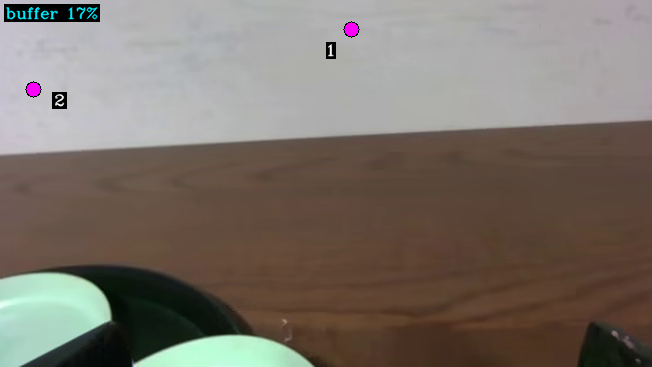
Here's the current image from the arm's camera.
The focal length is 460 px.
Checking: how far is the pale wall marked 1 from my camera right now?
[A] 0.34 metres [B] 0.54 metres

B

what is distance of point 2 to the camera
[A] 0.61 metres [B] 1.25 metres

A

